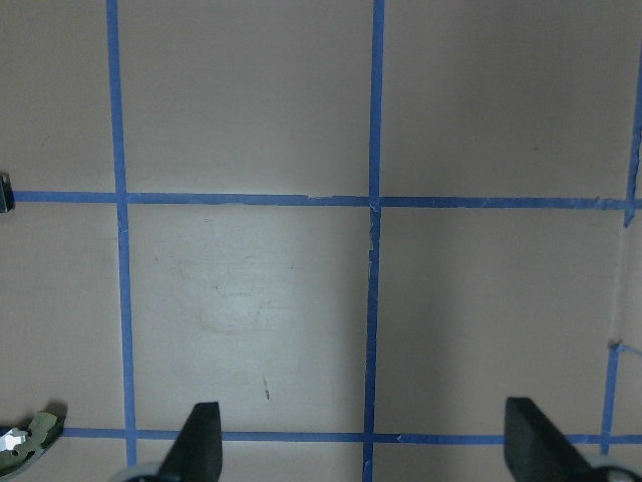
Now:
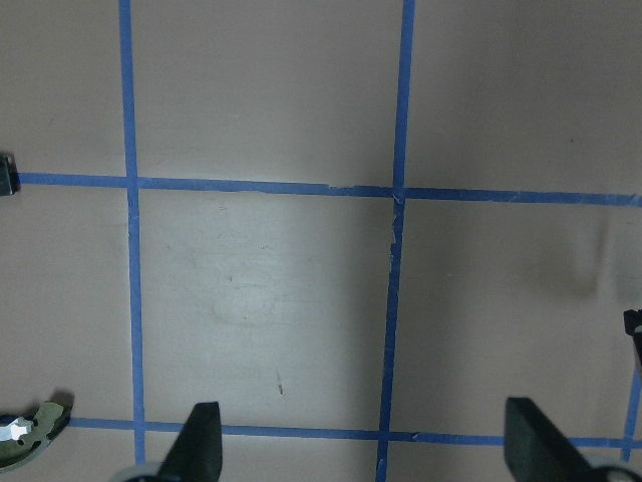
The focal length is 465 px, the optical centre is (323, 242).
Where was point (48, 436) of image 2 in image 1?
[42, 446]
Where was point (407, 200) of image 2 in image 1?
[383, 208]
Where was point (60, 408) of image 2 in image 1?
[54, 418]
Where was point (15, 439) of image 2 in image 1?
[10, 449]
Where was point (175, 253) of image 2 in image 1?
[163, 264]
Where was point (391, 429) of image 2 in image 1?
[375, 431]
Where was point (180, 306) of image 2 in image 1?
[168, 316]
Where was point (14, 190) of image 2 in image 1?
[9, 207]
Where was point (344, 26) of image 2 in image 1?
[318, 47]
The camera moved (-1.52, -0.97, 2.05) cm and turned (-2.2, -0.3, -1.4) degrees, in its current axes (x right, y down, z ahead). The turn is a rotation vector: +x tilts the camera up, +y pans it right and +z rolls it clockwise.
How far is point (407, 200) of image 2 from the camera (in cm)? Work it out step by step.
In image 1: (383, 208)
Lens distortion: small
Without the rotation = (383, 208) rotated by (2.2, 0.3, 1.4) degrees = (387, 191)
Parallax in x = 387 − 407 = -20 px
Pixels from centre = 387 − 323 = 64 px
Depth = (focal length × move right − pixels from centre × move ahead) / parallax = (465 × (-1.52) − 64 × 2.05) / (-20) = (-706.8 − 131.2) / (-20) = -838 / (-20) = 41.9 cm
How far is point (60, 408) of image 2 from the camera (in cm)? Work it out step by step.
In image 1: (54, 418)
Lens distortion: small
Without the rotation = (54, 418) rotated by (2.2, 0.3, 1.4) degrees = (57, 391)
Parallax in y = 391 − 408 = -17 px
Pixels from centre = 391 − 242 = 149 px
Depth = (focal length × move down − pixels from centre × move ahead) / parallax = (465 × (-0.97) − 149 × 2.05) / (-17) = (-451.05 − 305.45) / (-17) = -756.5 / (-17) = 44.5 cm
